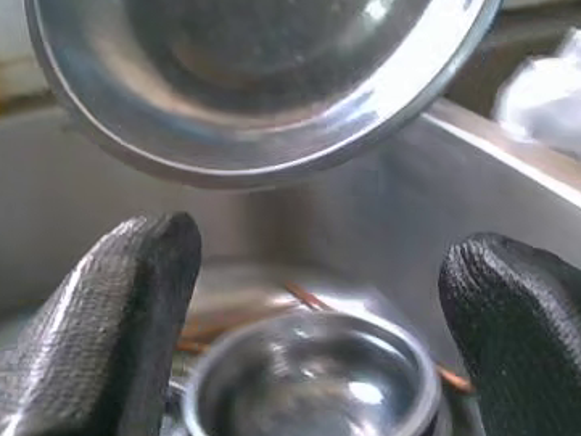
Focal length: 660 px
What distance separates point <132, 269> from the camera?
7.6 centimetres

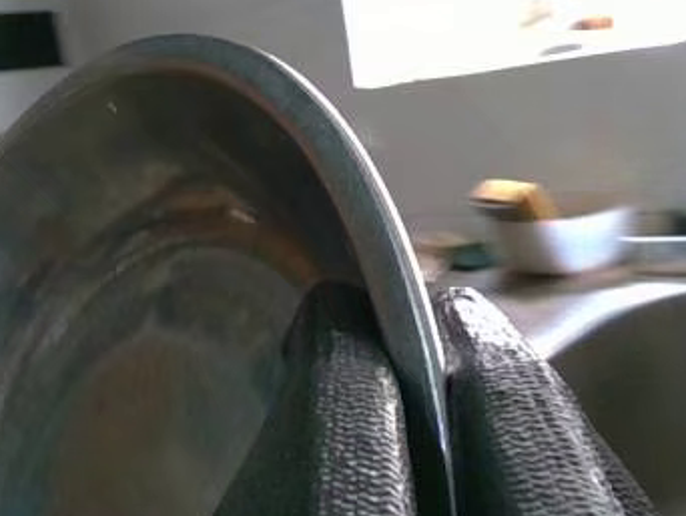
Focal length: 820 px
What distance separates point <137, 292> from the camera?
17.7 centimetres

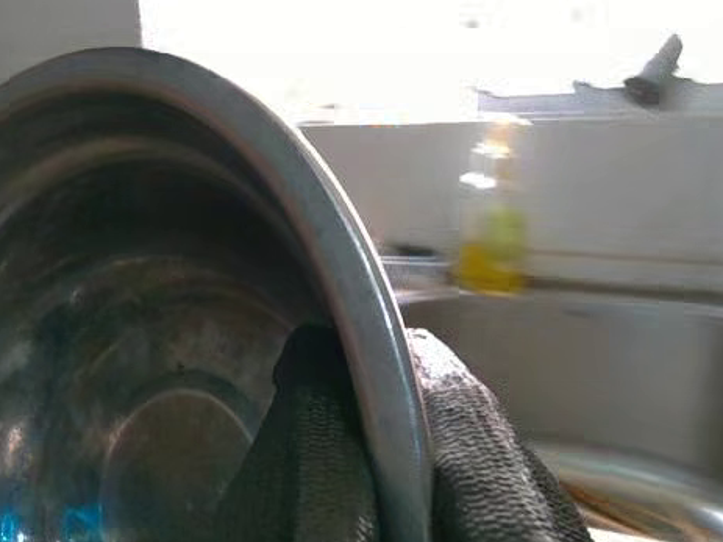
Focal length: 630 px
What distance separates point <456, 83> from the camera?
89.1 centimetres

